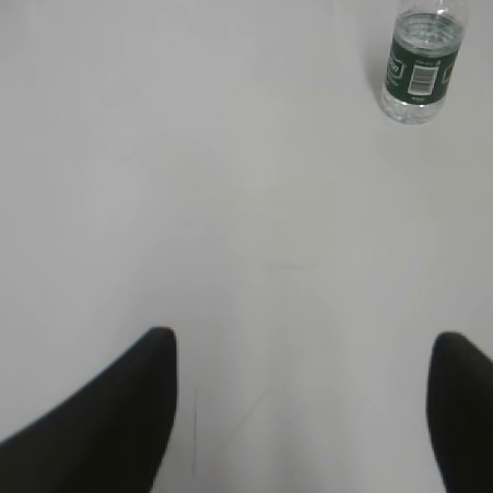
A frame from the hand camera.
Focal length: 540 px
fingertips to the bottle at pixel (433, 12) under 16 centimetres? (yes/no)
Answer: No.
